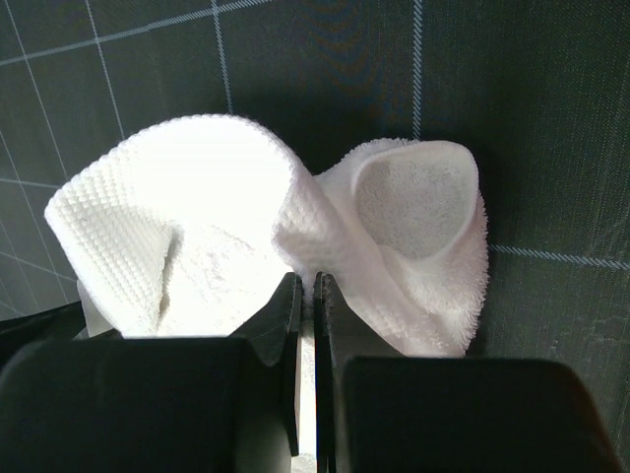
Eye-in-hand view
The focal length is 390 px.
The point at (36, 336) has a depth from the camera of 24.5 centimeters.
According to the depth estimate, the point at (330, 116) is 18.0 centimeters from the camera.
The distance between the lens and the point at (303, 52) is 17.5 centimeters.
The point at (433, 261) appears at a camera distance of 16.5 centimeters.
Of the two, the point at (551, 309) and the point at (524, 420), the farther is the point at (551, 309).
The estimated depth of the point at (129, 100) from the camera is 25.4 centimeters.
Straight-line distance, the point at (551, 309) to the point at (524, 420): 15.4 centimeters.
